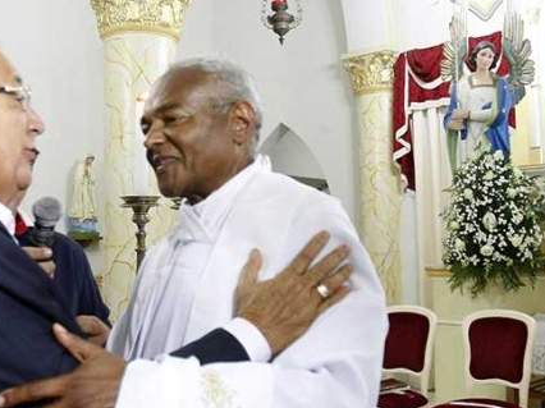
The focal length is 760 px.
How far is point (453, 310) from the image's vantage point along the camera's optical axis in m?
7.19

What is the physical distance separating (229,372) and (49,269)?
4.41 ft

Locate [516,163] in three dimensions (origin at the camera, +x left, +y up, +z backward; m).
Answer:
(-2.56, 0.43, -7.90)

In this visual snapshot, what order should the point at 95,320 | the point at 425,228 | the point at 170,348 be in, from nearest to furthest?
the point at 170,348
the point at 95,320
the point at 425,228

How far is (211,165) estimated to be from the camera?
5.95 feet

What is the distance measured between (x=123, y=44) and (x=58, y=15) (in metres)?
3.78

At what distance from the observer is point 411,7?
9.26 meters

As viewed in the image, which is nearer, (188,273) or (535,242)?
(188,273)

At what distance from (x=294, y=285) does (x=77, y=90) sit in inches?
358

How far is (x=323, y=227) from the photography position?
1545 millimetres

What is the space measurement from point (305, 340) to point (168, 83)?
764 millimetres

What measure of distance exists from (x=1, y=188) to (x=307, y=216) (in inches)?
23.7

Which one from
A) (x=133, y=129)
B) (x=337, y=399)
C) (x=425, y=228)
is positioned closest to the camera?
(x=337, y=399)

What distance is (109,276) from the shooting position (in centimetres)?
644

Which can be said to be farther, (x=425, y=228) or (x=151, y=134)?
(x=425, y=228)

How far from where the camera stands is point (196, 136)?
70.4 inches

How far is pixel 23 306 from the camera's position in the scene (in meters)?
1.14

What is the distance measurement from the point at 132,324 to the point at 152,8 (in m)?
5.19

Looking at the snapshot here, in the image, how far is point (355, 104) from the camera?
10151 mm

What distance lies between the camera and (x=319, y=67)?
10.5 m

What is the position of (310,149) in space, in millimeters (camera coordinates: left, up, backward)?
(-538, 783, -10745)

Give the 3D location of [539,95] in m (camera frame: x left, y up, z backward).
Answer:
(-2.77, 1.13, -7.79)
